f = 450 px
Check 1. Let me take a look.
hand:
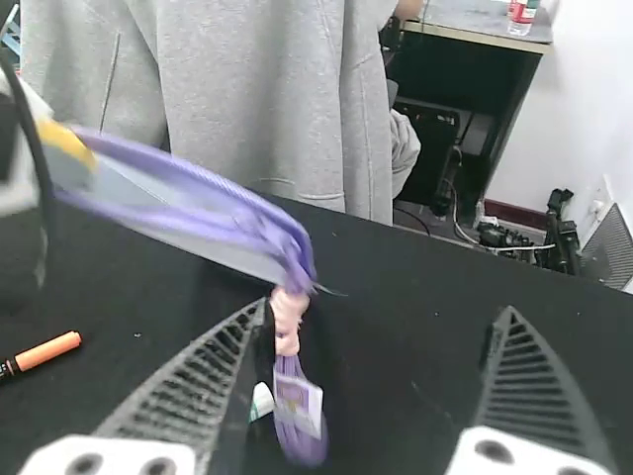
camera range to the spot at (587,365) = 343mm.
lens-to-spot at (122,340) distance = 325mm.
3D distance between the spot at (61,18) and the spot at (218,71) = 255mm.
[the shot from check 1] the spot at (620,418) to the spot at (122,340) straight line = 357mm.
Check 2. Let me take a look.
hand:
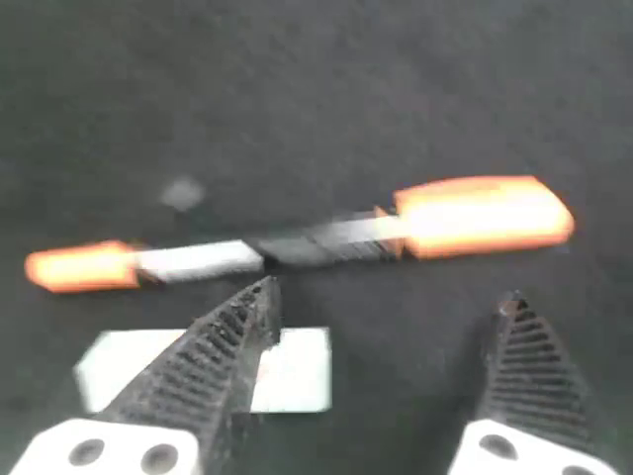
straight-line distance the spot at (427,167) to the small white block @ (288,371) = 70mm.
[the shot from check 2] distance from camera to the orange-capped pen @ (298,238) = 130mm.
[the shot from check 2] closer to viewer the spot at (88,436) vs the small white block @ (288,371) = The spot at (88,436).
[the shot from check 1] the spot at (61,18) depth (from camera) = 646mm.
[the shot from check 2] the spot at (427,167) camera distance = 132mm.
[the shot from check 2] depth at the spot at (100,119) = 135mm.
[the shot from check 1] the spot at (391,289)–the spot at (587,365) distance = 157mm.
